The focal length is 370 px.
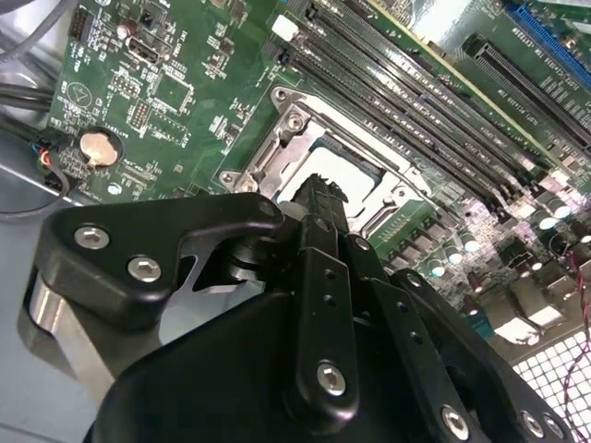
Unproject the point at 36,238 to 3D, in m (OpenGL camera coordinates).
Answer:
(-0.134, -0.010, -0.189)

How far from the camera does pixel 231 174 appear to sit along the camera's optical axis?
0.671 ft

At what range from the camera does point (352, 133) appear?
18.4 centimetres

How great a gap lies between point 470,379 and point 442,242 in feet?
0.470

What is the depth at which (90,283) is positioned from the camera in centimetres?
6.5

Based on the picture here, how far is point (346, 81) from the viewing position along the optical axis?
0.170 metres

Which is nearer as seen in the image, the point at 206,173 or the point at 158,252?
the point at 158,252

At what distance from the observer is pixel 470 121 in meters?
0.178

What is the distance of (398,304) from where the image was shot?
94 mm

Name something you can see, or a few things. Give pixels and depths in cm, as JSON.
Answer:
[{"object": "coin battery", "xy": [98, 149], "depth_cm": 19.5}, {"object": "cpu", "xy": [355, 180], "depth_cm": 19.4}]

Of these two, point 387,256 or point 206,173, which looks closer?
point 206,173

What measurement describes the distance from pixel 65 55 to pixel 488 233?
9.65 inches

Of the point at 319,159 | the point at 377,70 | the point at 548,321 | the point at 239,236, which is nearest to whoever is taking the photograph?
the point at 239,236

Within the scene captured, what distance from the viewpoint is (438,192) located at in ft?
0.666

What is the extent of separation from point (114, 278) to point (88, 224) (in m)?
0.015

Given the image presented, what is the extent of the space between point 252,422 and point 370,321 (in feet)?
0.144

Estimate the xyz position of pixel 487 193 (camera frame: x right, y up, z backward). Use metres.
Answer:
(0.104, 0.014, -0.196)

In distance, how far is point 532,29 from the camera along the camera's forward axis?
5.79 inches
